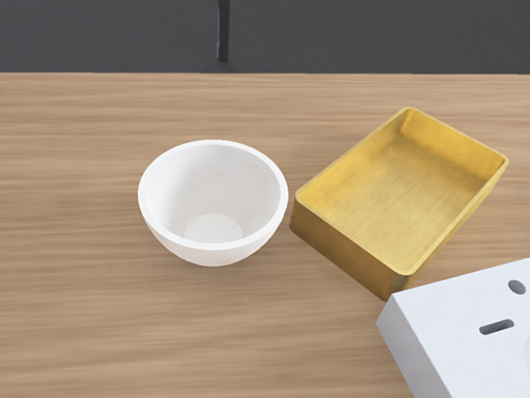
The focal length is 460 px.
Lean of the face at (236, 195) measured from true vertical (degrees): 31
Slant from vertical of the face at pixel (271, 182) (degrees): 11
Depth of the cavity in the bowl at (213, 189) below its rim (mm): 51
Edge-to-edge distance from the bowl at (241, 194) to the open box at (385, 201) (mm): 13
